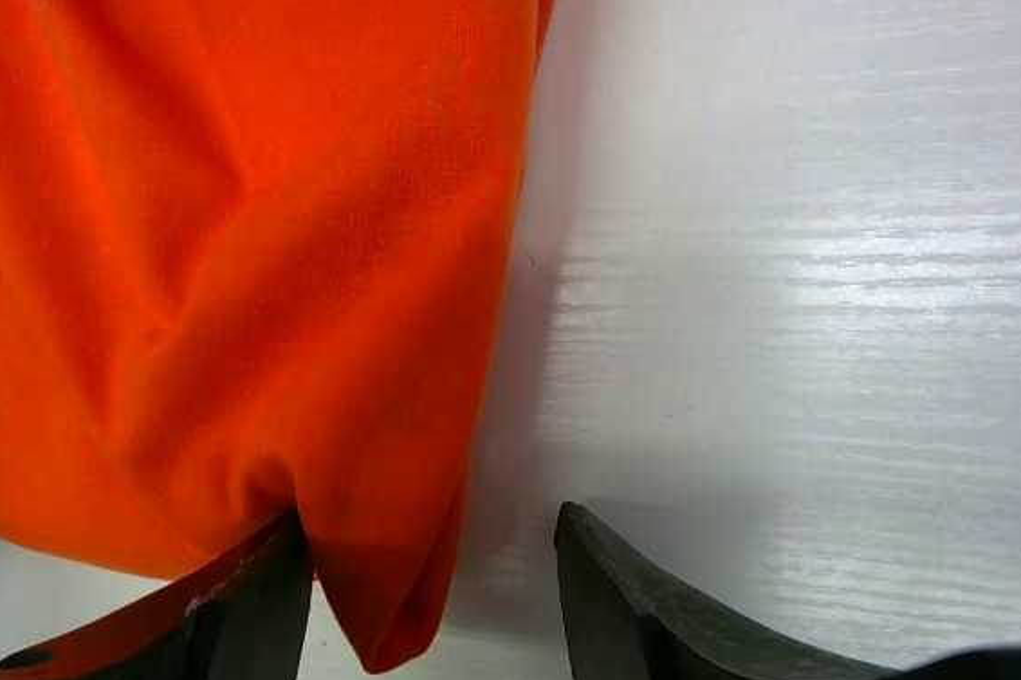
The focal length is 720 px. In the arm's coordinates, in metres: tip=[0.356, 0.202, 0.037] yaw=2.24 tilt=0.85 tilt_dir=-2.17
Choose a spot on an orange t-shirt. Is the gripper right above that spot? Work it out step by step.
Orange t-shirt: at (197, 235)
Going straight down, the gripper lands at: (435, 526)
Offset right in the picture ~ -0.040 m
Offset up in the picture ~ 0.058 m
Picture right, in the arm's axes = (cos(yaw), sin(yaw)) = (cos(2.24), sin(2.24)) = (-0.620, 0.784)
Picture up, in the arm's axes = (-sin(yaw), cos(yaw)) = (-0.784, -0.620)
Move = offset right * picture right + offset up * picture up = -0.040 * (-0.620, 0.784) + 0.058 * (-0.784, -0.620) = (-0.021, -0.067) m
Target = tip + move = (0.356, 0.202) + (-0.021, -0.067) = (0.335, 0.135) m
Length of the move = sqrt((-0.021)**2 + (-0.067)**2) = 0.070 m
Lined up (within 0.02 m)? 0.070 >= 0.02, so no
